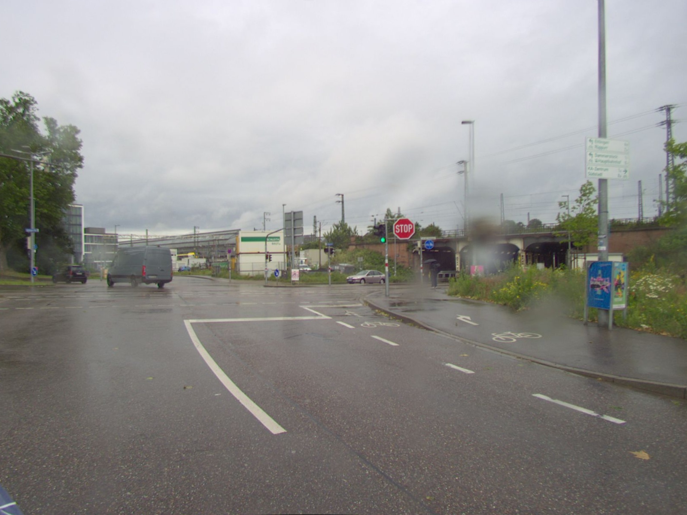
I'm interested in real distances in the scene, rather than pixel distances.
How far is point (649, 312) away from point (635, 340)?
1.23 metres

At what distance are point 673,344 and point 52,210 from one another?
59979 millimetres

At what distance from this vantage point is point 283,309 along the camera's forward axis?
43.2 ft

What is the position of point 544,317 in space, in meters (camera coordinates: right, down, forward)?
(4.90, 1.43, 10.91)

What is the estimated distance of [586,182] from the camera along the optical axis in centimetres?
2330

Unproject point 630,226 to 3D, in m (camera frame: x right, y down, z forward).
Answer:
(28.99, -3.03, 45.77)

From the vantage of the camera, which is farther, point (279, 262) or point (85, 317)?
point (279, 262)

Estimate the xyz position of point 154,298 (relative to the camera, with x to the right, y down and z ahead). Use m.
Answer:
(-11.44, 2.42, 25.10)

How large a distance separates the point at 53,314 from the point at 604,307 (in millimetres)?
13375

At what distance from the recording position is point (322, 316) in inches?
447

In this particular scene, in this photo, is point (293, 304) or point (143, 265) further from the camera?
point (143, 265)

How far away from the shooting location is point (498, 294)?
13.7 m

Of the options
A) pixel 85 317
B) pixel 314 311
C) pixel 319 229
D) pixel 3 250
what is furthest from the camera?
pixel 319 229

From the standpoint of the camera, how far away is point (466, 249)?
5859 centimetres

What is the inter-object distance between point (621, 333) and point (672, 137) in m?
11.1

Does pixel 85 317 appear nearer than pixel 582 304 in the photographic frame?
No

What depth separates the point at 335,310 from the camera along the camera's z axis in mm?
13129

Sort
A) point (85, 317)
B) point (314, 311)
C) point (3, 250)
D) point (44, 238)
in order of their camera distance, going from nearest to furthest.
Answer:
point (85, 317)
point (314, 311)
point (3, 250)
point (44, 238)

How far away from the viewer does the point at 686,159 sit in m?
15.1

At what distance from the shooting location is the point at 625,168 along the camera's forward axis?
8589 mm

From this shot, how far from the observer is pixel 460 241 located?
56577 millimetres

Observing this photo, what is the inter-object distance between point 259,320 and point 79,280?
3074cm

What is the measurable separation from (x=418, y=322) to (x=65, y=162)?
54781 millimetres
